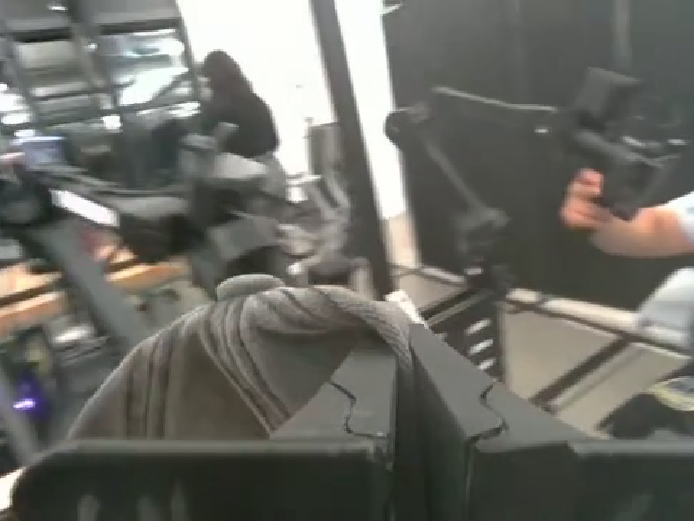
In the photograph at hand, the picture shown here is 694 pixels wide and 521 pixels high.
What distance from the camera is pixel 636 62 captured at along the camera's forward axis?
68.45 inches

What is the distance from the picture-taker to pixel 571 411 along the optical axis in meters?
1.68

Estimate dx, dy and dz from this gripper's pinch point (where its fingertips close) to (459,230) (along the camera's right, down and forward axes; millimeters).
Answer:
(200, -76, 775)

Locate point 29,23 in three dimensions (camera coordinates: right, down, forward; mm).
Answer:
(-2523, -1880, 3757)

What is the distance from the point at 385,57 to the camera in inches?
121.74

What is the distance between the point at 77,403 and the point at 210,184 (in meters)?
2.25

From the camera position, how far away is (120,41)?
4025mm

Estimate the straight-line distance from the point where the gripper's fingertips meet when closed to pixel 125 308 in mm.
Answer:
584

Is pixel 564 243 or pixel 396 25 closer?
pixel 564 243

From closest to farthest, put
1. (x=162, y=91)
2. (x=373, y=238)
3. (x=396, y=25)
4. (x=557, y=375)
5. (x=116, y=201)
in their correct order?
1. (x=116, y=201)
2. (x=373, y=238)
3. (x=557, y=375)
4. (x=396, y=25)
5. (x=162, y=91)

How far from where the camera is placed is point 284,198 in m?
0.43

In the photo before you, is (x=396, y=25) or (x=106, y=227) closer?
(x=106, y=227)

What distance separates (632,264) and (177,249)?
6.999 feet

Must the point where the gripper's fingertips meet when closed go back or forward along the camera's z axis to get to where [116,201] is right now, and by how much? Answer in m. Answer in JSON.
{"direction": "forward", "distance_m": 0.405}

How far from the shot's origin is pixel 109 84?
4038 mm

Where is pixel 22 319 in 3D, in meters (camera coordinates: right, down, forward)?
(-1.067, 0.193, 1.547)

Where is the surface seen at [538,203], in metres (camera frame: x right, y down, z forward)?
(0.976, -0.291, 2.362)

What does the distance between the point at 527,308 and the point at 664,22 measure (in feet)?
4.74

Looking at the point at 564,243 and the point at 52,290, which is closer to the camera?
the point at 52,290

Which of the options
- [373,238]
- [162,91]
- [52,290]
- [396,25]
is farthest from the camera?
[162,91]

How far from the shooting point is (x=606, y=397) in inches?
66.89

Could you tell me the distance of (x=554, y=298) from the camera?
248.5cm

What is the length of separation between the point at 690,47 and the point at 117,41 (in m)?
4.13

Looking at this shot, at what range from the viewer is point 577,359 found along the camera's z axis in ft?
6.56

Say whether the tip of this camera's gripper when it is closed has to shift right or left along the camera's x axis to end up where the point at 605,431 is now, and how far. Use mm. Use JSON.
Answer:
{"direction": "right", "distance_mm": 496}

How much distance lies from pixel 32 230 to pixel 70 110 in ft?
13.38

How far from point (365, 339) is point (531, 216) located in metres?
2.54
